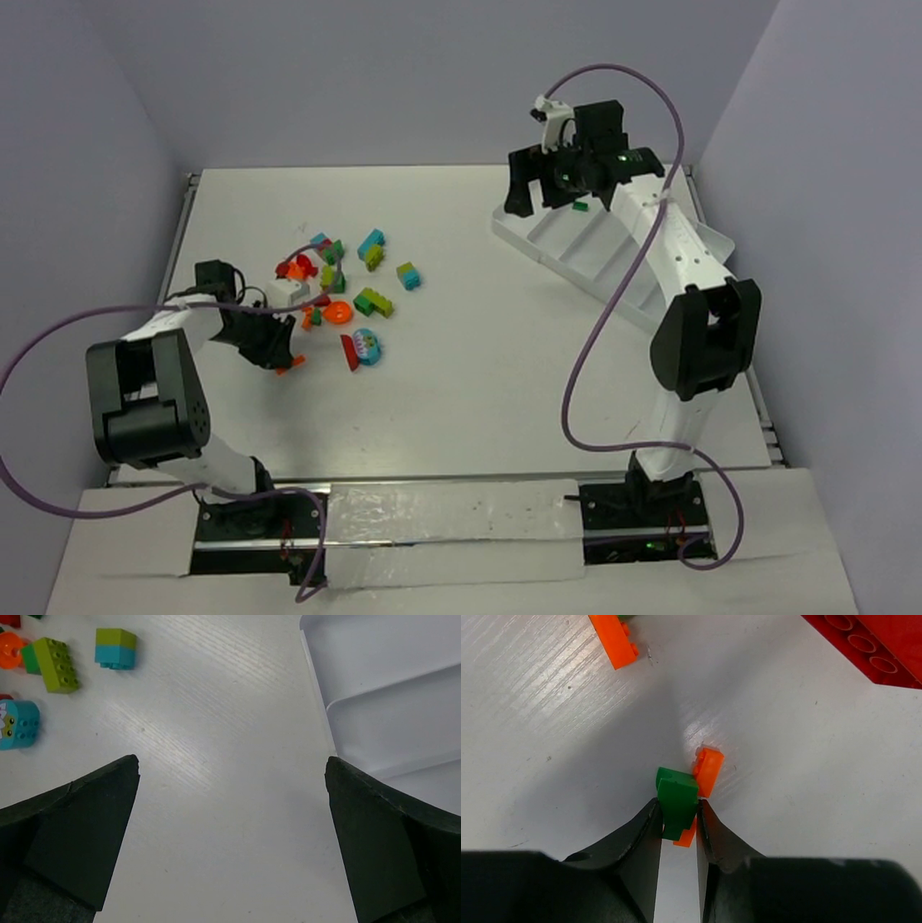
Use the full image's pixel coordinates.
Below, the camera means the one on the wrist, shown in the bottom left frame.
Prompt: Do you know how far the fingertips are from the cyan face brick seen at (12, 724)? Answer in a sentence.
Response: Measured at the fingertips, my distance to the cyan face brick seen at (12, 724) is 36.3 centimeters.

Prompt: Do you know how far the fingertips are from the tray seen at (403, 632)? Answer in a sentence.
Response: Measured at the fingertips, my distance to the tray seen at (403, 632) is 25.9 centimeters.

